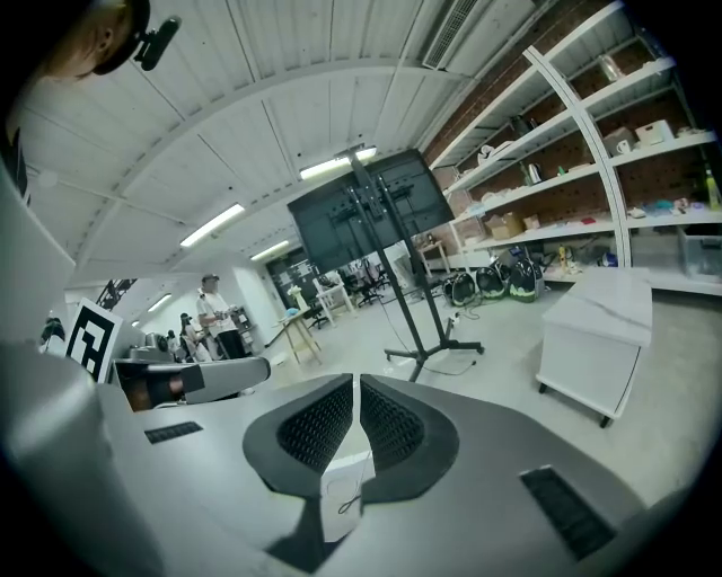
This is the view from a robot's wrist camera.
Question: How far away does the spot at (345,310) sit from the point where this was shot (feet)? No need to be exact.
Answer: The camera is 15 feet from the spot at (345,310).

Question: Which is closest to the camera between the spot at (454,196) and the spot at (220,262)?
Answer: The spot at (454,196).

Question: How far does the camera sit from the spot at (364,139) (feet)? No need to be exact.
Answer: It's roughly 8 feet from the lens.

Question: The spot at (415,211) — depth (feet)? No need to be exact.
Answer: Roughly 4 feet.

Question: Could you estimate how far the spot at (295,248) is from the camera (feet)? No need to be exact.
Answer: The spot at (295,248) sits about 16 feet away.

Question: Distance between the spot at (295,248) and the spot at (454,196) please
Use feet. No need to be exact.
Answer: I'd say 14 feet.

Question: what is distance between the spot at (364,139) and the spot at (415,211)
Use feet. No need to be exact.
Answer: roughly 7 feet

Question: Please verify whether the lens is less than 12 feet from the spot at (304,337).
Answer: Yes

